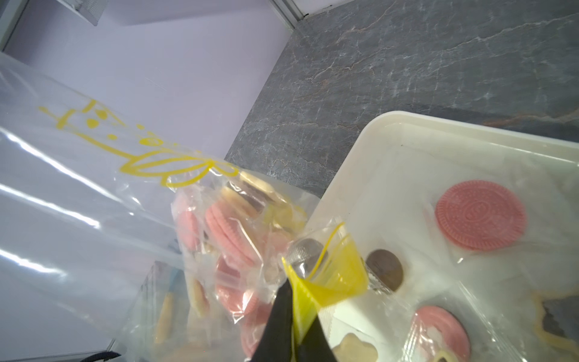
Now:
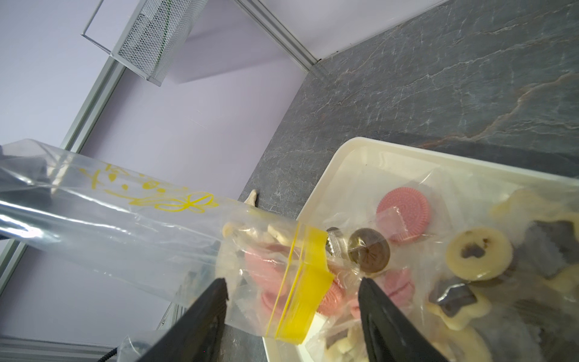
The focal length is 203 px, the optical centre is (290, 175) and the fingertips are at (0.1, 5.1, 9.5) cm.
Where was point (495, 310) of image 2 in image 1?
out of view
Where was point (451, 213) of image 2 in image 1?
[560, 217]
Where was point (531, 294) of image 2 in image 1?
out of view
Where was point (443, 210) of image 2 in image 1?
[547, 212]
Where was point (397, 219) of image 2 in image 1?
[475, 219]
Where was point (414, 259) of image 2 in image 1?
[507, 276]
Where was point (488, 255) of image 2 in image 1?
out of view
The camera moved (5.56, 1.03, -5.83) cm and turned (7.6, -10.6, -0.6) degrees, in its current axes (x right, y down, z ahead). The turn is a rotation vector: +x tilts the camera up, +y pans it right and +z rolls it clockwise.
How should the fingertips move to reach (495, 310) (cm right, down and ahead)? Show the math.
Match in image 1: out of view, so can't triangulate
Depth ≈ 9.4 cm
Right of the camera ≈ 9.5 cm
Down from the camera ≈ 5.9 cm
Offset = (right, down, depth) − fingertips = (9.5, 5.9, 9.4) − (0.1, 5.1, 9.5) = (9.4, 0.8, -0.1) cm
Between the fingers? no
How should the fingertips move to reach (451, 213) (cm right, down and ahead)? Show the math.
Match in image 1: (560, 217)
Lens distortion: small
With the camera's turn undone = (560, 217) rotated by (-7.6, 10.6, 0.6) degrees = (719, 272)
Disparity in x = 719 − 451 = 268 px
Pixels from centre = 719 − 290 = 429 px
Depth = (focal length × move right − pixels from centre × move ahead) / disparity = (203 × 5.56 − 429 × (-5.83)) / 268 = (1128.68 − (-2501.07)) / 268 = 3629.75 / 268 = 13.5 cm
Right of the camera ≈ 10.7 cm
Down from the camera ≈ 2.3 cm
Offset = (right, down, depth) − fingertips = (10.7, 2.3, 13.5) − (0.1, 5.1, 9.5) = (10.6, -2.8, 4.0) cm
Between the fingers? no
